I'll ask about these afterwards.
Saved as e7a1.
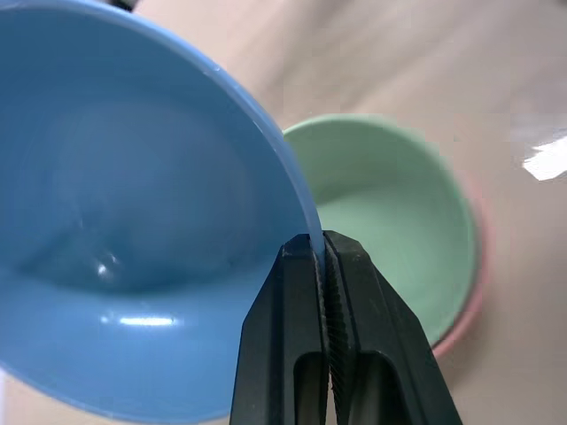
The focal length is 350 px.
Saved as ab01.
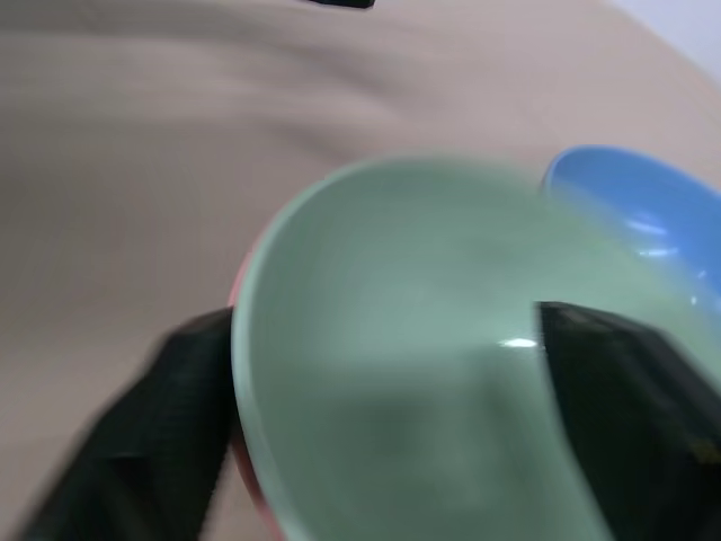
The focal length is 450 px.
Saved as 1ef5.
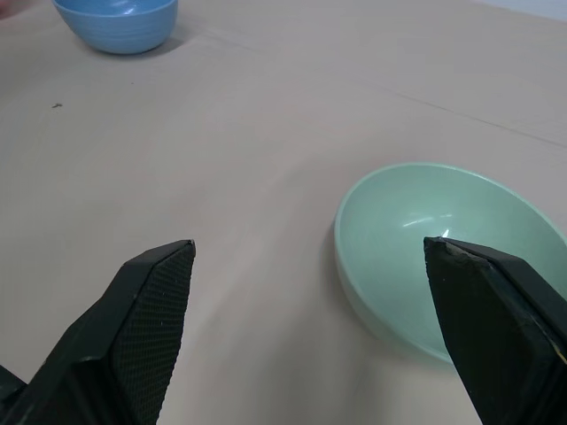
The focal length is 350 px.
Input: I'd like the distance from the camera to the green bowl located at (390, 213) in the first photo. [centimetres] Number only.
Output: 22.3
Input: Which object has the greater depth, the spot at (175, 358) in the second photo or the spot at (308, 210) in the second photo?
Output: spot at (308, 210) in the second photo
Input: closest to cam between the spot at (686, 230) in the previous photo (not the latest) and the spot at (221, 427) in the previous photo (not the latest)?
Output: spot at (221, 427) in the previous photo (not the latest)
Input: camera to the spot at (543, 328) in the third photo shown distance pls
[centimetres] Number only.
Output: 5.9
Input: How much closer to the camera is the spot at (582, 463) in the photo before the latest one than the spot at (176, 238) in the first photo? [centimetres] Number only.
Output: 6.0
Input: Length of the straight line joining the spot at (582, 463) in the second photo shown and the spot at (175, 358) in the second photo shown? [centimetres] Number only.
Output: 7.4
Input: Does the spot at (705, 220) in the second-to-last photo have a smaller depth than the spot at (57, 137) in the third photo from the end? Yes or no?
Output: No.
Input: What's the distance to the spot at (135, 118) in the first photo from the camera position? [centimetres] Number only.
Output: 11.2
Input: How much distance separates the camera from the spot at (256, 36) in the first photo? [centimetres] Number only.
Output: 36.2
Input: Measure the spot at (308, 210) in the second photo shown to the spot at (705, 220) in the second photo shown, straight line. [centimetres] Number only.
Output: 24.3
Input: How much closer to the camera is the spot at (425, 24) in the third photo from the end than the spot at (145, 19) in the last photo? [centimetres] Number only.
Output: 9.9
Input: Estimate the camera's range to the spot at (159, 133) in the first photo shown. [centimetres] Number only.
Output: 11.4
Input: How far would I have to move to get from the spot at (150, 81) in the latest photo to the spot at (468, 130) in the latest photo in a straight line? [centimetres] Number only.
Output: 32.7
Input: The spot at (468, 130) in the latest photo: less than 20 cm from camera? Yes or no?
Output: No.
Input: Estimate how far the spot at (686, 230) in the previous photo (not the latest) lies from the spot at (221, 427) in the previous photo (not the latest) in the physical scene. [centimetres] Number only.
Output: 26.9
